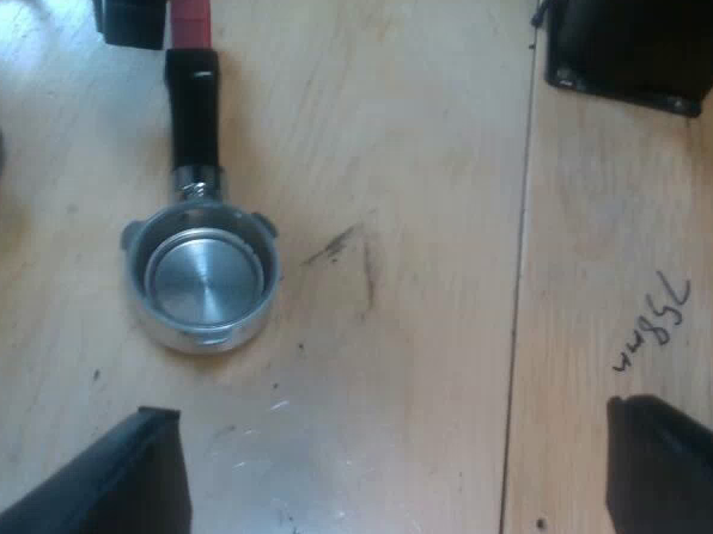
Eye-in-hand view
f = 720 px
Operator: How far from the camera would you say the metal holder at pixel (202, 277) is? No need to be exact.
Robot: From where the picture was taken, the metal holder at pixel (202, 277) is about 0.31 meters away.
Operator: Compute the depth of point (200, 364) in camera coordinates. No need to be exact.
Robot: Seen from the camera, point (200, 364) lies at a depth of 0.31 meters.
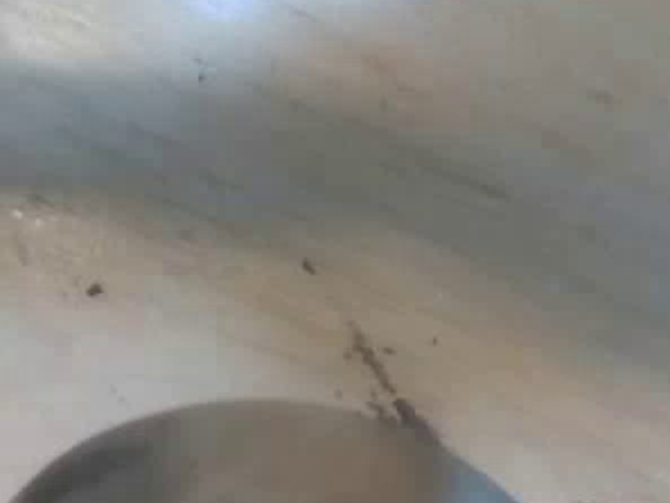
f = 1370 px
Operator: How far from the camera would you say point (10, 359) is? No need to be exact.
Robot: From where the picture was taken, point (10, 359) is about 0.23 meters away.
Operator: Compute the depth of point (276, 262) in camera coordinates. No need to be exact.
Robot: Seen from the camera, point (276, 262) lies at a depth of 0.22 meters.
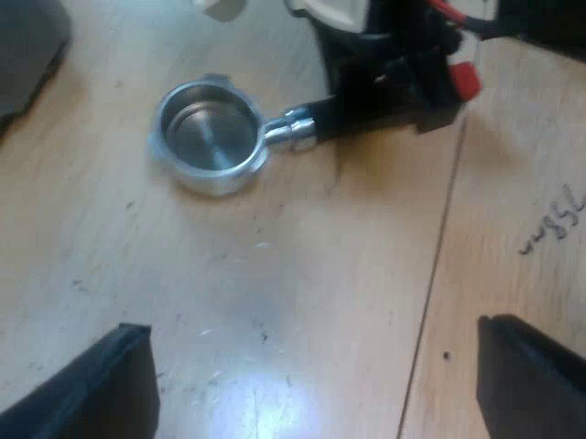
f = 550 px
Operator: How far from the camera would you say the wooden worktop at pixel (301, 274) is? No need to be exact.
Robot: From where the picture was taken, the wooden worktop at pixel (301, 274) is about 0.31 meters away.
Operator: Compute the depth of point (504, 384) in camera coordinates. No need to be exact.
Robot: Seen from the camera, point (504, 384) lies at a depth of 0.11 meters.
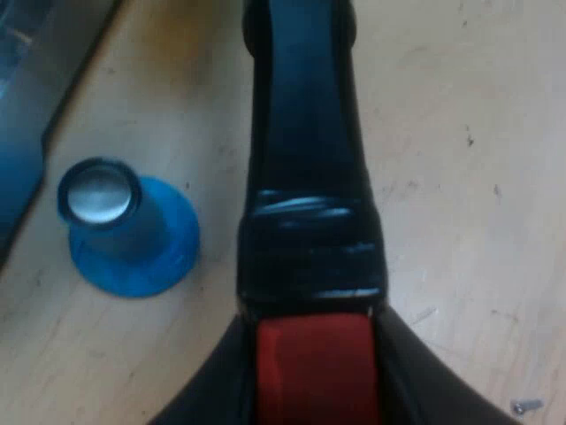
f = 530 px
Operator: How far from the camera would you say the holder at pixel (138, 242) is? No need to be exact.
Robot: From where the picture was taken, the holder at pixel (138, 242) is about 0.18 meters away.
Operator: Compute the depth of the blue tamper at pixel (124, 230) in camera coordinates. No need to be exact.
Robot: Seen from the camera, the blue tamper at pixel (124, 230) lies at a depth of 0.17 meters.
